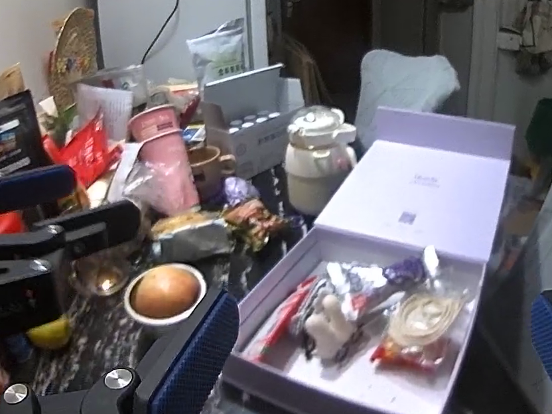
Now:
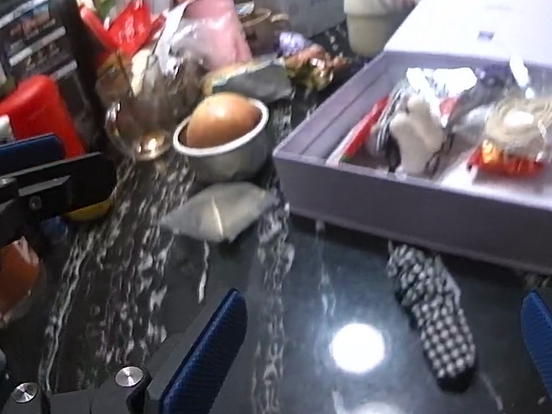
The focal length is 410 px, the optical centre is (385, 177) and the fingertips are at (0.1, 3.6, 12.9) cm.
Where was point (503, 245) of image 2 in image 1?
out of view
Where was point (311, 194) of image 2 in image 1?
[238, 374]
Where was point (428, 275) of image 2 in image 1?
out of view
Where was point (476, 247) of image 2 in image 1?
out of view
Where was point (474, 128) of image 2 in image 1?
[380, 323]
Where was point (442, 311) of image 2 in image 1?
out of view
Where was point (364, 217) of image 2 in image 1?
[281, 397]
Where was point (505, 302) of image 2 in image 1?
out of view
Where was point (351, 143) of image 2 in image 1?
[274, 331]
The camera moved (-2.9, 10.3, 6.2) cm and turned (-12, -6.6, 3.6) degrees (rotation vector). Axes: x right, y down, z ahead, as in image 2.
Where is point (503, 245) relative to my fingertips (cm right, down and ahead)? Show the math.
In image 1: out of view, so can't triangulate
Estimated depth: about 26.5 cm
Right of the camera: about 7.9 cm
Down from the camera: about 4.5 cm
Offset = (right, down, depth) - fingertips = (7.9, 4.5, 26.5) - (0.1, 3.6, 12.9) = (7.8, 0.9, 13.6) cm
Between the fingers? no
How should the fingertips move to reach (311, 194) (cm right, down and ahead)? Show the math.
In image 1: (238, 374)
Lens distortion: too large to triangulate
Estimated depth: about 31.6 cm
Right of the camera = (x - centre x) * depth / focal length = (311 - 385) * 31.6 / 410 = -5.7 cm
Down from the camera = (y - centre y) * depth / focal length = (194 - 177) * 31.6 / 410 = 1.3 cm
Offset = (right, down, depth) - fingertips = (-5.7, 1.3, 31.6) - (0.1, 3.6, 12.9) = (-5.8, -2.3, 18.7) cm
Between the fingers? no
